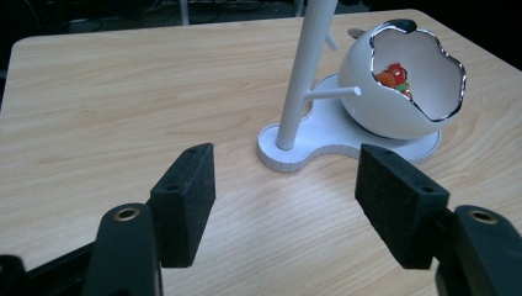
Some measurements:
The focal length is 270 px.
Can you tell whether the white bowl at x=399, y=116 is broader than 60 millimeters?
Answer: Yes.
